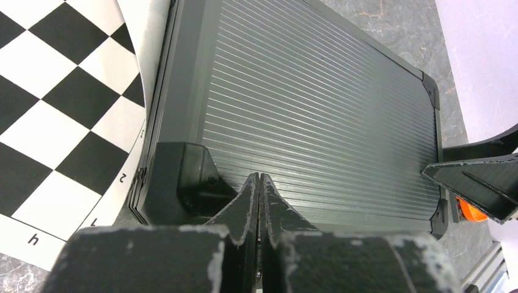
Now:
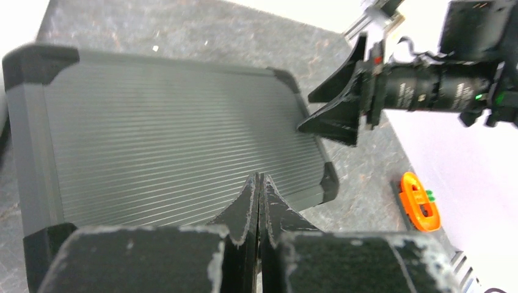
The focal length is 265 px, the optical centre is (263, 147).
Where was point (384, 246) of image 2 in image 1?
on the gripper
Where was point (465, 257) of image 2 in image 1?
[501, 249]
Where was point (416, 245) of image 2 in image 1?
on the gripper
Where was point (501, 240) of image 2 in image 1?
out of view
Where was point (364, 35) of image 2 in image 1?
out of view
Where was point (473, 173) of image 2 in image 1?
out of view
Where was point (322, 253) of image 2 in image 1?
on the gripper
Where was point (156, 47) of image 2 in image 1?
out of view
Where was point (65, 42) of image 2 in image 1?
out of view
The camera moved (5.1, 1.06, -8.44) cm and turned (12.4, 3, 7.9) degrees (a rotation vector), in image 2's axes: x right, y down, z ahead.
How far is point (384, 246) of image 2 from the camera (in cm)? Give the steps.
Match in image 1: it moves with the camera, so can't triangulate
Estimated depth ≈ 3.2 cm
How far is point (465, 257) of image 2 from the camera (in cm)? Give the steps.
Match in image 1: (501, 249)
Lens distortion: small
With the camera's turn undone = (501, 249) rotated by (-12.4, -3, -7.9) degrees = (515, 278)
Disparity in x = 515 − 465 = 50 px
Pixels from centre = 515 − 263 = 252 px
Depth = (focal length × move right − pixels from centre × move ahead) ÷ disparity = (265 × 5.1 − 252 × (-8.44)) ÷ 50 = (1351.5 − (-2126.88)) ÷ 50 = 3478.38 ÷ 50 = 69.6 cm
